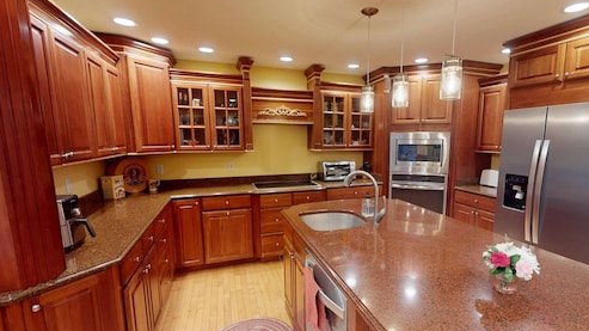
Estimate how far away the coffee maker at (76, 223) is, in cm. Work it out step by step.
Edge pixels: (64, 194), (72, 250)
Real size ≈ 30.9 cm
Size in pixels = √((72 − 64)² + (250 − 194)²) = 57 px
Focal length ≈ 290 px
Distance from the camera = focal length × real size / size in pixels = 290 × 30.9 / 57 = 157.2 cm
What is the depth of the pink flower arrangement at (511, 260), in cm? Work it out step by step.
Edge pixels: (483, 260), (538, 260)
Real size ≈ 20.0 cm
Size in pixels = 538 − 483 = 55 px
Distance from the camera = focal length × real size / size in pixels = 290 × 20.0 / 55 = 105.5 cm
